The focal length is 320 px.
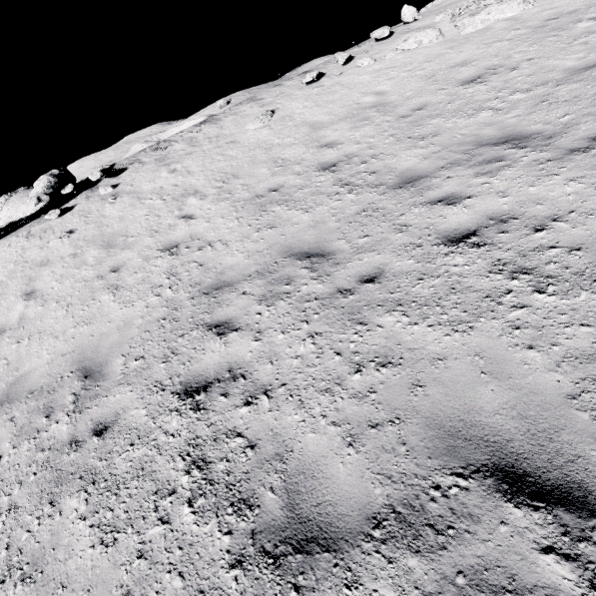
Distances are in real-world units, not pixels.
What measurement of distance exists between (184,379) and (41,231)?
29.3 feet

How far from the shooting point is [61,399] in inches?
194

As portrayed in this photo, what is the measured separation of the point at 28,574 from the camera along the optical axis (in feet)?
10.2

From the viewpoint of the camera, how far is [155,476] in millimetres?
3407

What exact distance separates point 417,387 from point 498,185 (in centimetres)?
372

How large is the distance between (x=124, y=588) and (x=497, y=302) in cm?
444

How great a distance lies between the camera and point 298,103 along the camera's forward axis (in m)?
10.9

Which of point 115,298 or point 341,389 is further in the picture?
point 115,298

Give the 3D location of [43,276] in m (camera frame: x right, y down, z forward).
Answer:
(-6.40, -0.56, 7.93)

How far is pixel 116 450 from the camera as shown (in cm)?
384

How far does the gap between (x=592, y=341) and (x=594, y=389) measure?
0.50 metres

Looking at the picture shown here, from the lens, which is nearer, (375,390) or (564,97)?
(375,390)

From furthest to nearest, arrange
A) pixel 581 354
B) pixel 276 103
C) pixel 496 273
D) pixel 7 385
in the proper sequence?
pixel 276 103 → pixel 7 385 → pixel 496 273 → pixel 581 354

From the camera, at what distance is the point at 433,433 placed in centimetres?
274

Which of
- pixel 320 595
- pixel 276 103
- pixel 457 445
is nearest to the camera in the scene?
pixel 320 595

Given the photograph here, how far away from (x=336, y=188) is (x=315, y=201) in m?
0.55

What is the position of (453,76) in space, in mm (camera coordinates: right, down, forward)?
(4009, -5719, 8245)

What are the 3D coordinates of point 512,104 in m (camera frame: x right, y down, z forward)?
(4.47, -4.04, 6.68)

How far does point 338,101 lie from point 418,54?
9.24 ft

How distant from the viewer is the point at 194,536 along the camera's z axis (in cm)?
282

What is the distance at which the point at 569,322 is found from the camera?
3030 millimetres

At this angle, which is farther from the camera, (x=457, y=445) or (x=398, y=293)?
(x=398, y=293)

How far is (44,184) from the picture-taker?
10.5m
